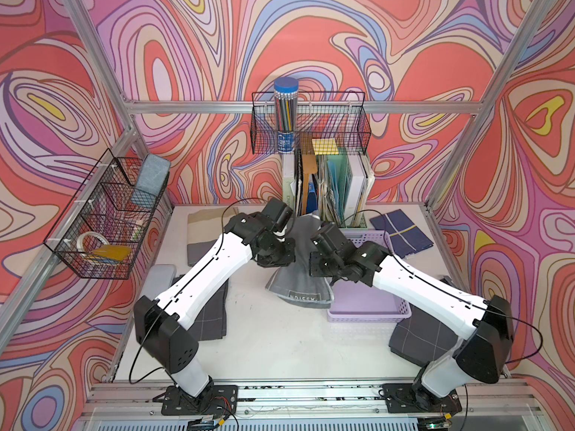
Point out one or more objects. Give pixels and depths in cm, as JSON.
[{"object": "grey blue sponge", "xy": [155, 170], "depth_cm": 82.5}, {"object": "yellow card in basket", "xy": [106, 250], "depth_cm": 68.4}, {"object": "clear tape roll", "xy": [105, 240], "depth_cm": 74.8}]
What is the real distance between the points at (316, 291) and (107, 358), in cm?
67.4
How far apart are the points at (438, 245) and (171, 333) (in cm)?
104.6
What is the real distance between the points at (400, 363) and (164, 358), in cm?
68.1
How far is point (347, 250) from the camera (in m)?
0.599
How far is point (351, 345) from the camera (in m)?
0.851
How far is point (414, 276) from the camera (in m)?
0.498
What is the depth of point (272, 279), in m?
0.763
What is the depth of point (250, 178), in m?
1.163
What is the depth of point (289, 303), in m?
0.779
